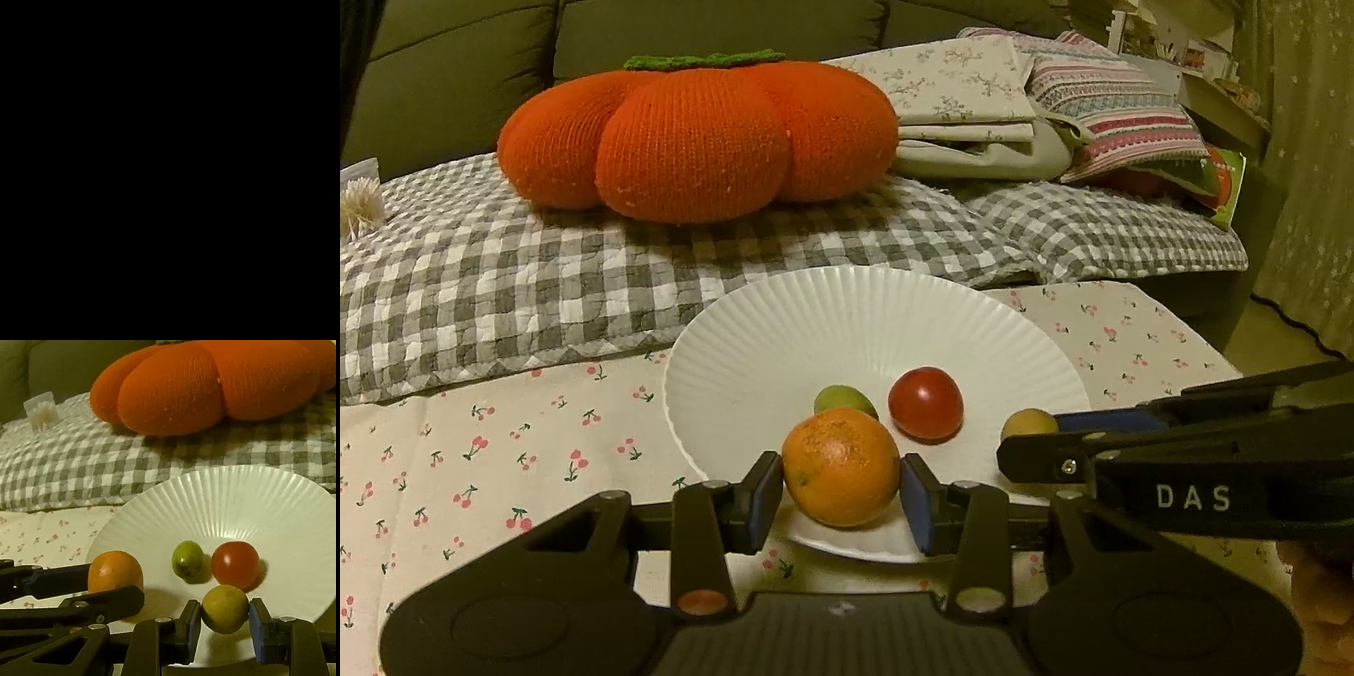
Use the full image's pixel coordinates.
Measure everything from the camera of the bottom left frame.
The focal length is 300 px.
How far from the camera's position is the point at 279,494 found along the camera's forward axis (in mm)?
257

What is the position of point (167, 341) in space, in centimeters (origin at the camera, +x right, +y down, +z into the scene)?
(-1.1, -23.9, 39.2)

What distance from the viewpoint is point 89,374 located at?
86.9cm

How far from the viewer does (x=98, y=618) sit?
0.150 meters

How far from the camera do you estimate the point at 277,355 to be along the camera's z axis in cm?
27.9

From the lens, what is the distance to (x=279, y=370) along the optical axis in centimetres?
27.8

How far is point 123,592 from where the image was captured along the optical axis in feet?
0.567

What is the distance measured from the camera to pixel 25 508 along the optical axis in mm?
443

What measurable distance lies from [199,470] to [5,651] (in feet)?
0.835

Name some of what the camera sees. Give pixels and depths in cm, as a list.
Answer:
- small green fruit (187, 559): 23.4 cm
- red fruit (235, 564): 20.9 cm
- yellow-green fruit (224, 608): 12.1 cm
- large orange pumpkin cushion (213, 383): 29.6 cm
- white ribbed plate (234, 500): 28.4 cm

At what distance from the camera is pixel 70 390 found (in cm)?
91.5

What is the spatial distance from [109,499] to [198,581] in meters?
0.175

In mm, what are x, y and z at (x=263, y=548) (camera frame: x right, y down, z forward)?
(79, 34, 240)

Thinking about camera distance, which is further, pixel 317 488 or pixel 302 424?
pixel 302 424

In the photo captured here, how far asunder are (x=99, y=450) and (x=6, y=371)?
3.127ft

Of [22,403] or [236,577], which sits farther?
[22,403]

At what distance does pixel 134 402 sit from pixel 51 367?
811mm

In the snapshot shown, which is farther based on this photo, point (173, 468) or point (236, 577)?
point (173, 468)
